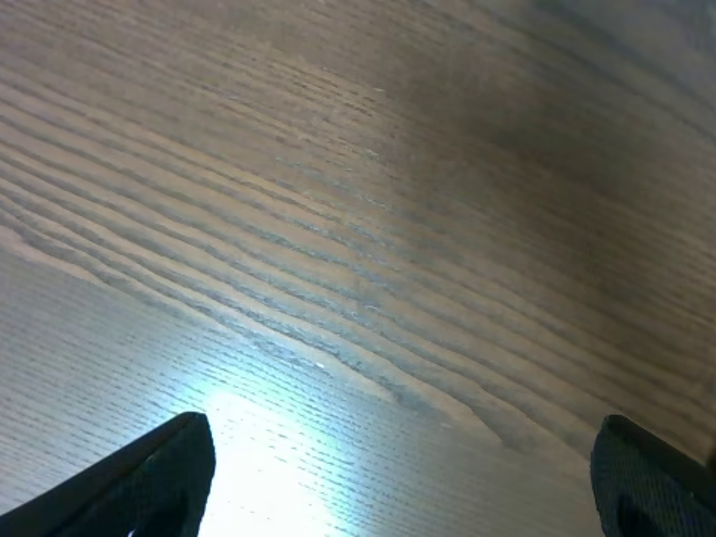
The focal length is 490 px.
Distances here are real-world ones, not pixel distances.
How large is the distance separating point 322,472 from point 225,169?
16.2 cm

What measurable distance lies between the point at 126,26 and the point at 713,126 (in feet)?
1.010

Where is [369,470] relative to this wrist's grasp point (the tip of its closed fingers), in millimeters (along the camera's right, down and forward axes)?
(-1, 71, 156)

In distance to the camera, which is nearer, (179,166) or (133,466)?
(133,466)

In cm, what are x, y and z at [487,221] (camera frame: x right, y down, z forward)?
(6.7, -2.4, 24.6)

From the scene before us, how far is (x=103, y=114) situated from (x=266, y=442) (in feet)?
0.602

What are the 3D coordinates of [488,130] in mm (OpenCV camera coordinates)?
(68, -71, 245)

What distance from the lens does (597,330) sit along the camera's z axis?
24.5 centimetres

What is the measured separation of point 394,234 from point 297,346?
7.5 cm

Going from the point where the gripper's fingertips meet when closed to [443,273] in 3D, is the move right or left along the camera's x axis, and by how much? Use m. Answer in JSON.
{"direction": "right", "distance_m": 0.037}

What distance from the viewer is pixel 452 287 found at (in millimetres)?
247

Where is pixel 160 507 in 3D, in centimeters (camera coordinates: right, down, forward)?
(-3.2, 3.9, 8.1)

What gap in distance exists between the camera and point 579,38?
243mm

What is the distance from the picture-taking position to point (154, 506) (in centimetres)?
7.9

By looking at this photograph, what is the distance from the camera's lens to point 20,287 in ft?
0.832

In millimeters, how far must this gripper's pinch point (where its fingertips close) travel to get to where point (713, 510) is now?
54

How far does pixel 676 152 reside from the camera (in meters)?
0.242

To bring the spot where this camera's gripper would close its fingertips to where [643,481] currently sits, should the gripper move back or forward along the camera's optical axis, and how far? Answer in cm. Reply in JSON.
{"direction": "back", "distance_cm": 2.3}

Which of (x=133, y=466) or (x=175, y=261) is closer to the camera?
(x=133, y=466)

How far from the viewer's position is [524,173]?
24.5cm

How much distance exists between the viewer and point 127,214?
25.1 cm

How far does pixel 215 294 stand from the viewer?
9.88 inches

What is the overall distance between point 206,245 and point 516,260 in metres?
0.158

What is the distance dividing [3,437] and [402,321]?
208mm

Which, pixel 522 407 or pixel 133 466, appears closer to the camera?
pixel 133 466
